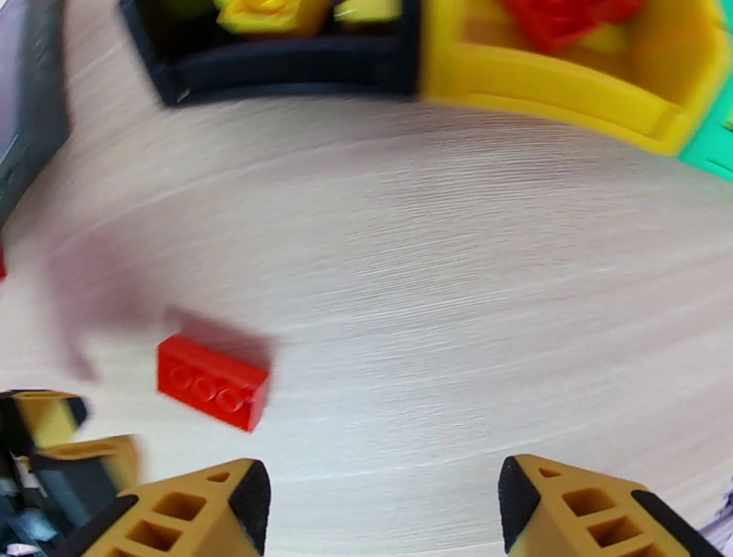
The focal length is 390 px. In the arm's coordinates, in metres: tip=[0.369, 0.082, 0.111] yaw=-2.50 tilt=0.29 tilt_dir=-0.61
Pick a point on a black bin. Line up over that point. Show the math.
Black bin: pixel (275, 69)
Spot straight below the gripper: (401, 344)
Gap right in the image ~ -0.048 m
Gap up in the image ~ 0.125 m
Image right, in the arm's axes = (cos(yaw), sin(yaw)) = (cos(-2.50), sin(-2.50)) = (-0.801, -0.598)
Image up, in the arm's axes = (-sin(yaw), cos(yaw)) = (0.598, -0.801)
Move = gap right * image right + gap up * image up = -0.048 * (-0.801, -0.598) + 0.125 * (0.598, -0.801) = (0.113, -0.071) m
Target = tip + move = (0.369, 0.082) + (0.113, -0.071) = (0.482, 0.011) m
Distance to move = sqrt(0.113**2 + (-0.071)**2) = 0.133 m
Lined up already (within 0.02 m)? 0.133 >= 0.02, so no
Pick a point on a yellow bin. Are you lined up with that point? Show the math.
Yellow bin: pixel (551, 87)
Spot straight below the gripper: (401, 344)
Gap right in the image ~ 0.059 m
Gap up in the image ~ 0.116 m
Image right, in the arm's axes = (cos(yaw), sin(yaw)) = (cos(-2.50), sin(-2.50)) = (-0.801, -0.598)
Image up, in the arm's axes = (-sin(yaw), cos(yaw)) = (0.598, -0.801)
Move = gap right * image right + gap up * image up = 0.059 * (-0.801, -0.598) + 0.116 * (0.598, -0.801) = (0.022, -0.128) m
Target = tip + move = (0.369, 0.082) + (0.022, -0.128) = (0.391, -0.046) m
Distance to move = sqrt(0.022**2 + (-0.128)**2) = 0.130 m
Lined up (within 0.02 m)? 0.130 >= 0.02, so no
